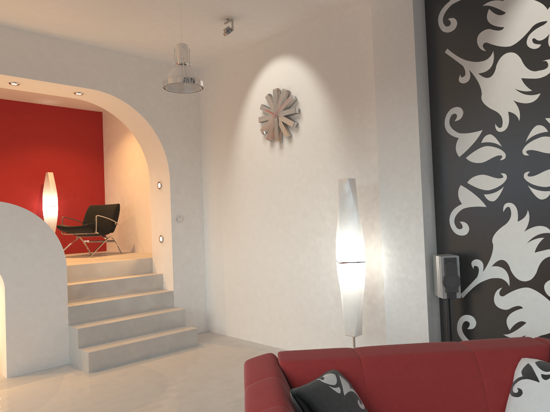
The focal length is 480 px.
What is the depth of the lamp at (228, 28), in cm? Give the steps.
Endpoints: (228, 18), (228, 34)
Real span: about 16.3 cm
Span in the image = 34 - 18 = 16 px
Depth = focal length * real span / span in the image = 480 * 16.3 / 16 = 489.0 cm
